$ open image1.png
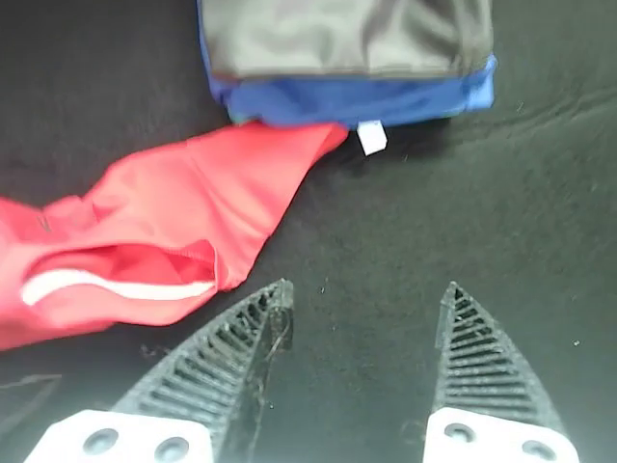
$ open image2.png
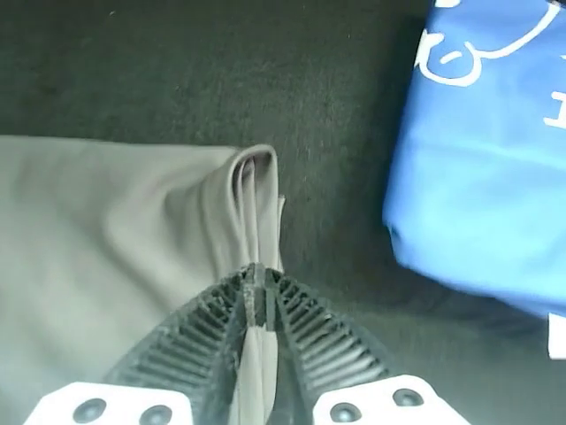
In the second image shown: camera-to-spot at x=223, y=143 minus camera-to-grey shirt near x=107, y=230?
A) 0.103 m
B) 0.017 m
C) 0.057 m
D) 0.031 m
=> C) 0.057 m
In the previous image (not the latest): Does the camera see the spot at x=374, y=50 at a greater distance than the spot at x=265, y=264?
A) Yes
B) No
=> B) No
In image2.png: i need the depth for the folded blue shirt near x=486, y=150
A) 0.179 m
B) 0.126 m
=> A) 0.179 m
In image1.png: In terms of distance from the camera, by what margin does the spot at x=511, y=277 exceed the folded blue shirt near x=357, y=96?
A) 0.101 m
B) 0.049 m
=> B) 0.049 m
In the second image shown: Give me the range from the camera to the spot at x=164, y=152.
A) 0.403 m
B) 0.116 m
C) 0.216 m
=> C) 0.216 m
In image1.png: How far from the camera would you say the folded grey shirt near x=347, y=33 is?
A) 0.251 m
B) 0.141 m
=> A) 0.251 m
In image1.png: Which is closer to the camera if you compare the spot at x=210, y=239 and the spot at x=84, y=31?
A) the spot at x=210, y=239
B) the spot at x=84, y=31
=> A) the spot at x=210, y=239
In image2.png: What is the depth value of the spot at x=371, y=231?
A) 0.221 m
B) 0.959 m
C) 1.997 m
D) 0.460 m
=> A) 0.221 m
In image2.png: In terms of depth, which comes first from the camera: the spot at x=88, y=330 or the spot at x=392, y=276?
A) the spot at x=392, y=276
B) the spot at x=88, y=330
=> B) the spot at x=88, y=330
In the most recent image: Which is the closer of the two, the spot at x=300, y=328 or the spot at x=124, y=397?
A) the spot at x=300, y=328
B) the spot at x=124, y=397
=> B) the spot at x=124, y=397
